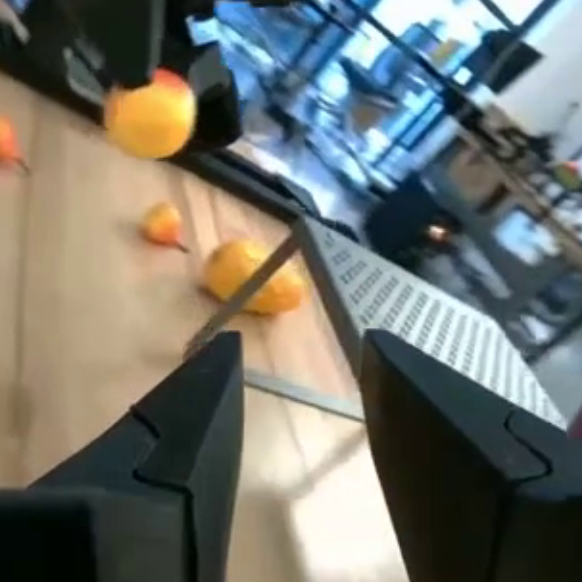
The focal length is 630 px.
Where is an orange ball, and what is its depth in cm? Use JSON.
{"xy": [150, 110], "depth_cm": 21.4}
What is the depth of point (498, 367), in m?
0.424
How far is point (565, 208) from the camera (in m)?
3.573
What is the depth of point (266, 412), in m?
0.459
